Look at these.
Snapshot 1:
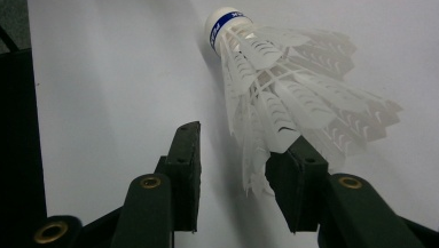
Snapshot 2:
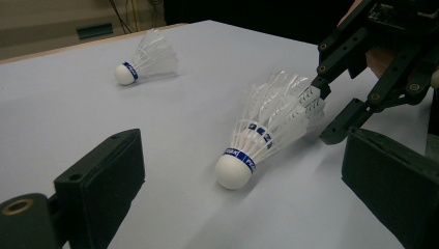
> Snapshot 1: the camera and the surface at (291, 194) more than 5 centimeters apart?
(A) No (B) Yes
(B)
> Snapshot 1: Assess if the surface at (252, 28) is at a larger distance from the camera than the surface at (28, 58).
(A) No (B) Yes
(A)
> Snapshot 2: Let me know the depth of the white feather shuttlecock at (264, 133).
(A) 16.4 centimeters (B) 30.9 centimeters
(A)
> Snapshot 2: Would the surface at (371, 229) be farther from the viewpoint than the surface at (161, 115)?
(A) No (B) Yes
(A)
